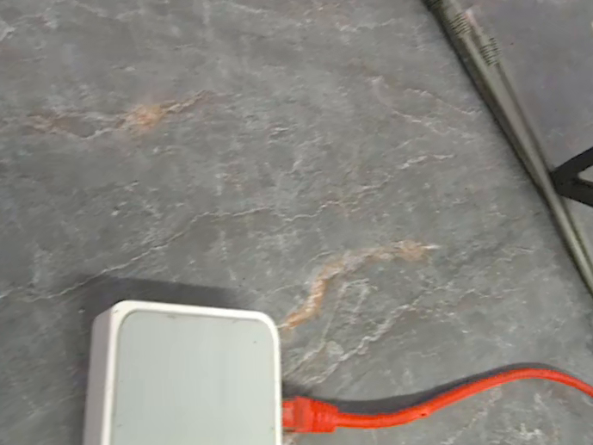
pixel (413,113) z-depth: 37.2 centimeters
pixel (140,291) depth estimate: 23.8 centimeters
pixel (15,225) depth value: 21.8 centimeters
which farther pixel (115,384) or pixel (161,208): pixel (161,208)
